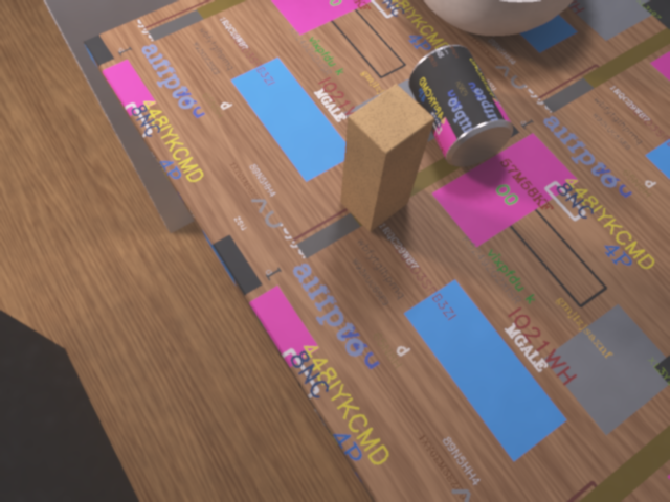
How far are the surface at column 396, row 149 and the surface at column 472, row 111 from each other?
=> 14cm
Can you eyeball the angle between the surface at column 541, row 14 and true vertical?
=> 8 degrees
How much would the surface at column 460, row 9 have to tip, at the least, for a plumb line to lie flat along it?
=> 10 degrees
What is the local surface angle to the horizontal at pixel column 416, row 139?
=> 89 degrees
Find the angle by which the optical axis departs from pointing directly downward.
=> 24 degrees
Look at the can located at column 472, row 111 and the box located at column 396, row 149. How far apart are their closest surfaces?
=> 5cm
